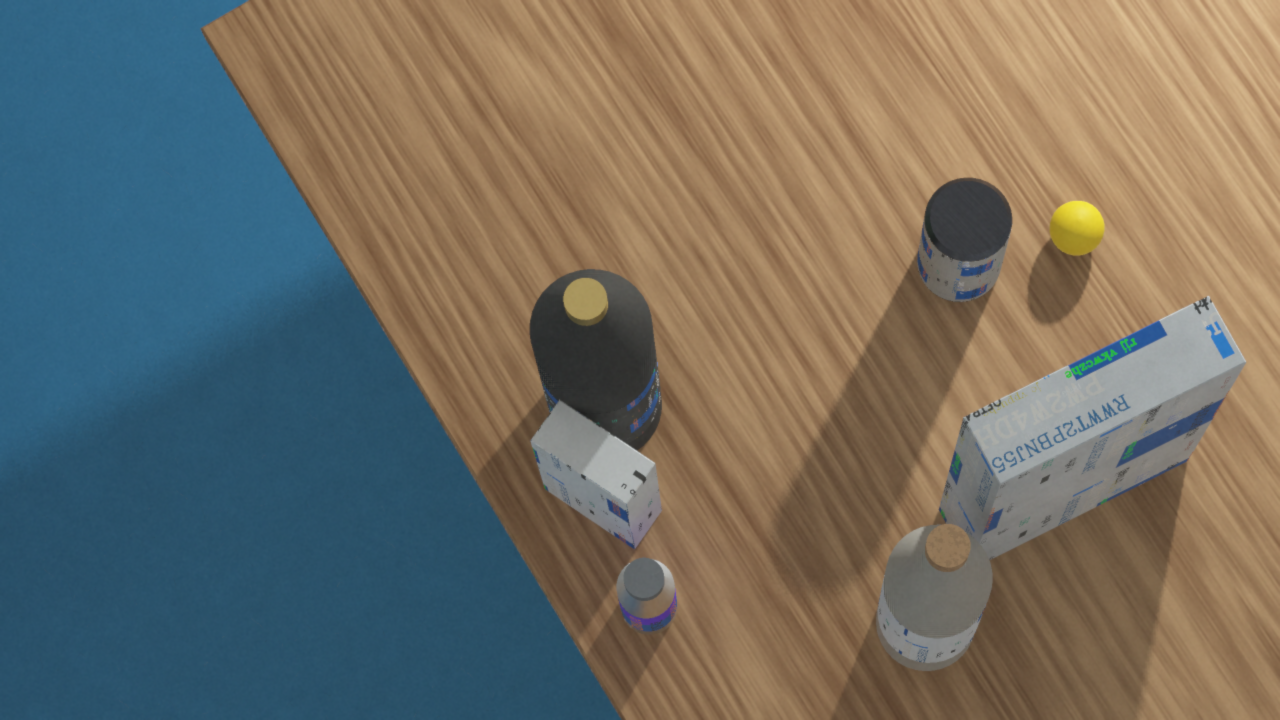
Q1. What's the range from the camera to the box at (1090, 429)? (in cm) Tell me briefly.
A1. The range from the camera to the box at (1090, 429) is 217 cm.

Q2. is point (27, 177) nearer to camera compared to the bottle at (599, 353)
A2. No

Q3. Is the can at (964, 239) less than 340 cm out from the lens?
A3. Yes

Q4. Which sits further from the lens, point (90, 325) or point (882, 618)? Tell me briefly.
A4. Comparing how far point (882, 618) and point (90, 325) are from the camera, the farther is point (90, 325).

